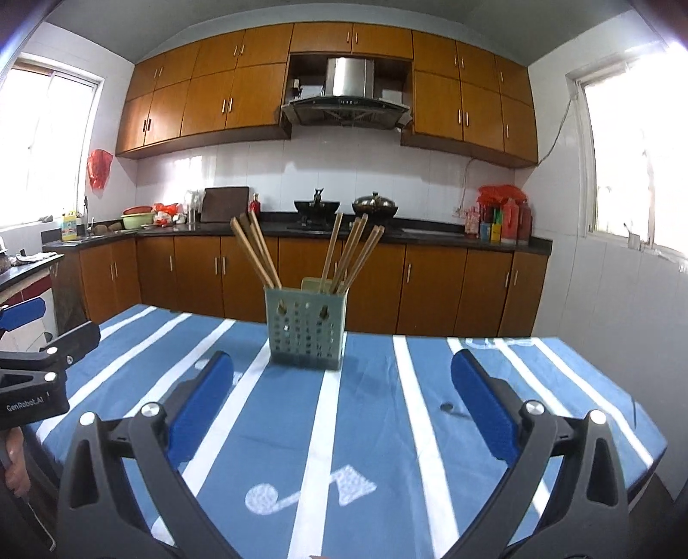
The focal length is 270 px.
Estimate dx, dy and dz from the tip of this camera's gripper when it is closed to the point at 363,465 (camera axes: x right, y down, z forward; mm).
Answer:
(23, 174, 118)

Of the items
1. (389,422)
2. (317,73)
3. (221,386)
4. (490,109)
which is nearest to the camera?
(221,386)

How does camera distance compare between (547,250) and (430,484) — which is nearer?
(430,484)

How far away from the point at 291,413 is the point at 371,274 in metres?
1.285

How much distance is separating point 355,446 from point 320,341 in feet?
0.621

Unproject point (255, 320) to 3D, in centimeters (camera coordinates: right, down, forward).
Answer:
(-56.9, 26.6, 164.6)

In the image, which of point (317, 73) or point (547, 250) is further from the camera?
point (317, 73)

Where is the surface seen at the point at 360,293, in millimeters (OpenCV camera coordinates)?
(104, 83, 1603)

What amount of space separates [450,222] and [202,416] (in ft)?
7.376

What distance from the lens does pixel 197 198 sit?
1.880m

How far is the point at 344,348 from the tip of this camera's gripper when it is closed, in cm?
40.4

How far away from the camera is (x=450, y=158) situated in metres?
1.915

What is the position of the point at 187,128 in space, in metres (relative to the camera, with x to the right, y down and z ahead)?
(-1.169, -1.137, 1.488)

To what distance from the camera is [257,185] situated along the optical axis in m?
1.964

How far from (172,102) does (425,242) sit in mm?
2207

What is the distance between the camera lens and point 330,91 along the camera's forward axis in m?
1.517

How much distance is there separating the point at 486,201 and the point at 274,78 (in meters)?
1.889

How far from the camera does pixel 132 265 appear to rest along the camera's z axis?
4.820 ft

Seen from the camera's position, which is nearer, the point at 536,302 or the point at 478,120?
the point at 478,120

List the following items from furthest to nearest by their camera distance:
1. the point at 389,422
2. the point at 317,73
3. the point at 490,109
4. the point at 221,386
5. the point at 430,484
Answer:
the point at 317,73, the point at 490,109, the point at 389,422, the point at 430,484, the point at 221,386

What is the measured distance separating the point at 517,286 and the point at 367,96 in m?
1.721

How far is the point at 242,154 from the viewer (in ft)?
6.225

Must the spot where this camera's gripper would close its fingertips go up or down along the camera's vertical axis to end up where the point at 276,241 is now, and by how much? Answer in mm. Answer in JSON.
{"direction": "up", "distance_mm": 265}

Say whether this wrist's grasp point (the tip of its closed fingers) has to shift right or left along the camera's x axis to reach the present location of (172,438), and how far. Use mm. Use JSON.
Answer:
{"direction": "left", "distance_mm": 54}

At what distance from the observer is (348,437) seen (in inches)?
11.41

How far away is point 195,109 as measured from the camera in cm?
144.8

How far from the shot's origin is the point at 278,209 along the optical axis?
201.0 cm
